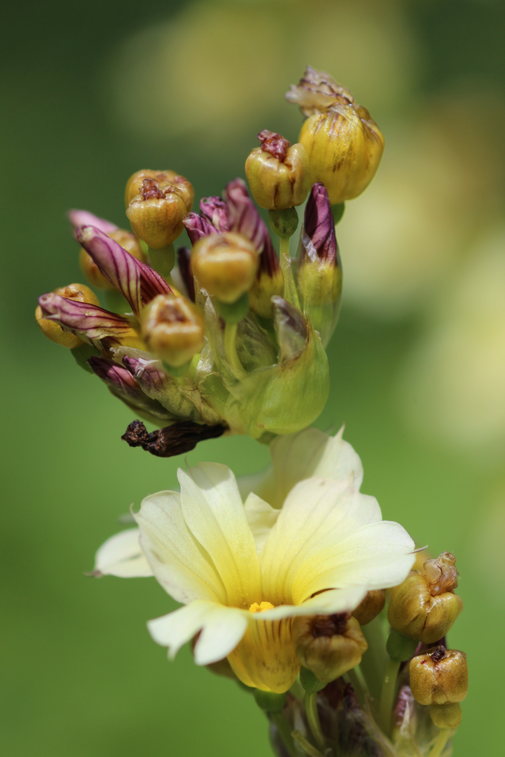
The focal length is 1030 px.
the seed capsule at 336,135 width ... 0.6 centimeters
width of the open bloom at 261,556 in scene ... 2.2 centimeters
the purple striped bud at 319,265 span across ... 0.3 centimeters
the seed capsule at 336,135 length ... 1.1 centimeters
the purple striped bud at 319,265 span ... 1.2 centimeters
